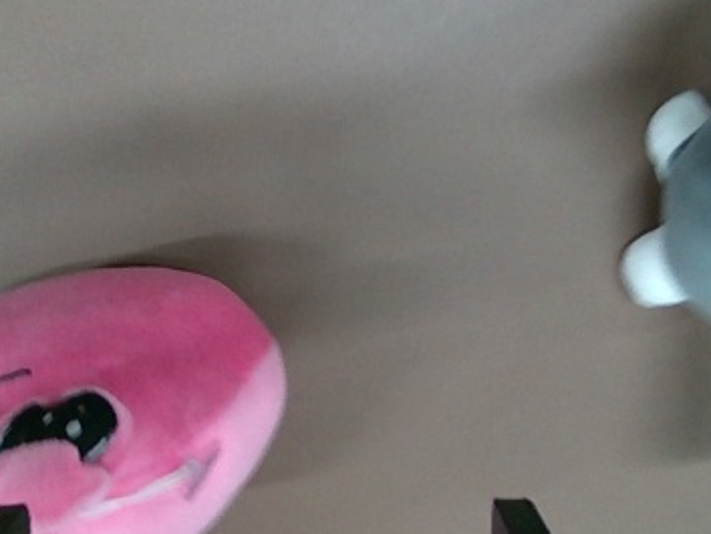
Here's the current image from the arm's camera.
is the camera less than 200 millimeters away from the surface at (x=11, y=53)
(Y/N) -> N
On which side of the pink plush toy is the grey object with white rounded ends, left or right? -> Right
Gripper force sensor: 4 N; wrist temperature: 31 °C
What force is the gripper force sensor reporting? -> The gripper force sensor is reporting 4 N.
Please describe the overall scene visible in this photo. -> A pink plush toy with a stitched face lies at the lower left on a plain, brownish-grey surface. Part of a grey object with white rounded ends is visible at the right edge. Two dark tips, likely belonging to the gripper, appear along the bottom edge.
quick check: the surface at (x=685, y=156) or the pink toy located at (x=77, y=422) closer to cam? -> pink toy located at (x=77, y=422)
How far does the camera sit from the surface at (x=27, y=293) (mm)? Just the number. -> 367
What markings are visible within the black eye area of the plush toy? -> Small white spots
